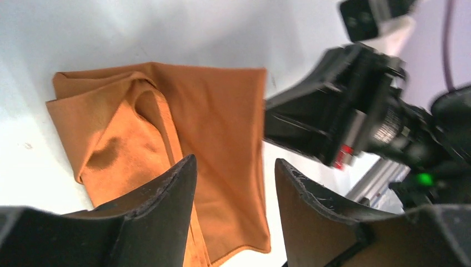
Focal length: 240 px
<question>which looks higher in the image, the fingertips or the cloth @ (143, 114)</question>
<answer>In the image, the cloth @ (143, 114) appears higher than the fingertips.</answer>
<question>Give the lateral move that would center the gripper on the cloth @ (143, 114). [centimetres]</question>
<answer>That's 7.8cm to the left.</answer>
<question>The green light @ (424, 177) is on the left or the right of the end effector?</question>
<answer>Right, judging by the image.</answer>
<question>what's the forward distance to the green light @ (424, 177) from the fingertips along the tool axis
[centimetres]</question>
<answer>Roughly 3.1cm ahead of the tips.</answer>
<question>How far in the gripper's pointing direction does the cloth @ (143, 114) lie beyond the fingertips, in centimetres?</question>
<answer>Approx. 6.1cm.</answer>
